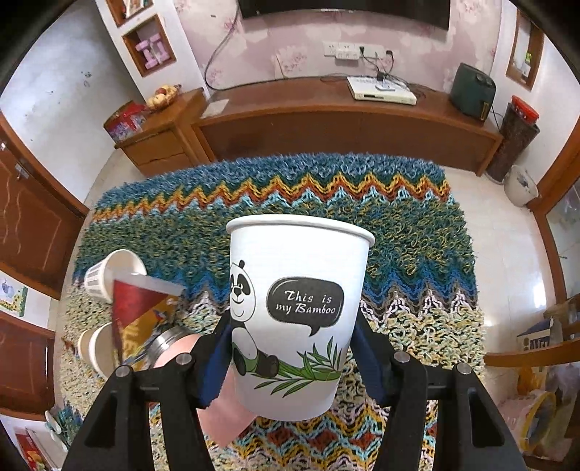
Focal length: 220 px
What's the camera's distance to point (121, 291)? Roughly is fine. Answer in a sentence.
The distance between the lens and point (121, 291) is 159 millimeters.
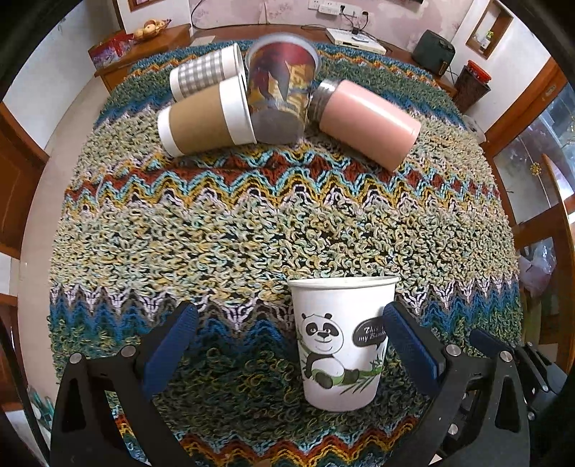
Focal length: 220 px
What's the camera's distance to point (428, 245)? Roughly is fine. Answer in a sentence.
The distance between the lens and point (428, 245) is 195 millimeters.
